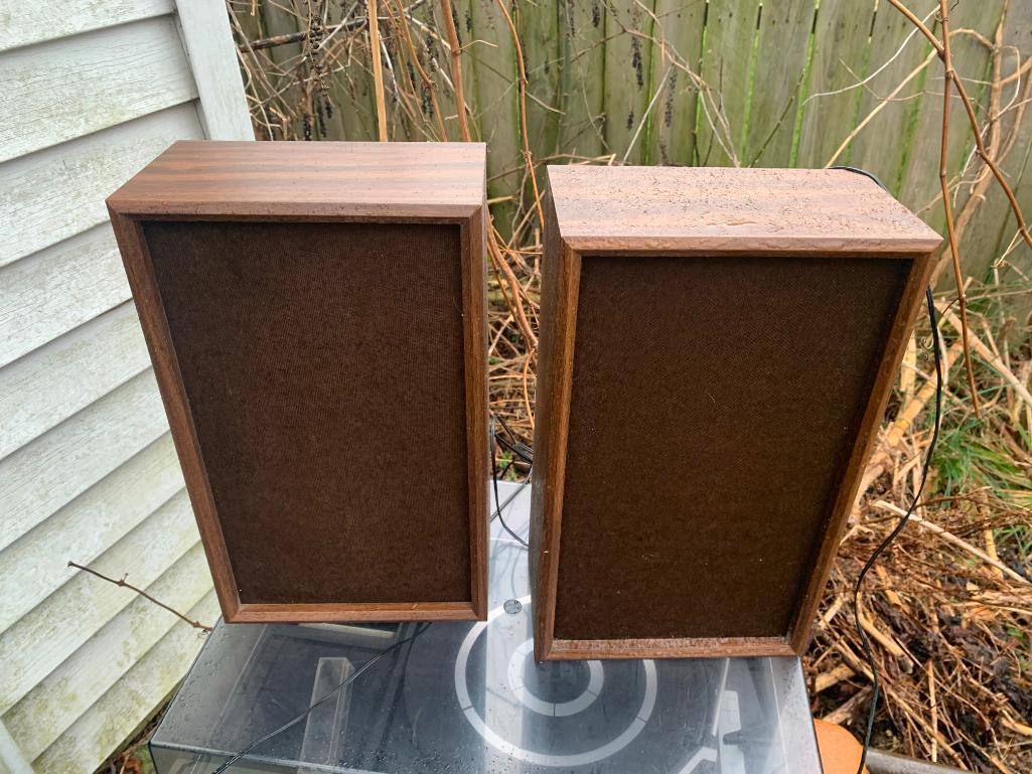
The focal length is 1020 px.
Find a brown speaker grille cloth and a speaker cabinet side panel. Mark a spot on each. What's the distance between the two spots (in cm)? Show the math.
Brown speaker grille cloth: pixel (710, 436), depth ≈ 63.6 cm
Speaker cabinet side panel: pixel (551, 423), depth ≈ 62.6 cm
Offset in the image plane ≈ 9.9 cm
Depth offset = 63.6 − 62.6 = 1.0 cm
Straight-line distance = √(offset in the image plane² + depth offset²) = √(9.9² + 1.0²) = 10.0 cm
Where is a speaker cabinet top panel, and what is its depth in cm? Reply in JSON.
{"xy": [731, 209], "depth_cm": 60.1}
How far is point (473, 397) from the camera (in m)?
0.636
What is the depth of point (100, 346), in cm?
95.3
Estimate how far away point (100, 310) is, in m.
0.934
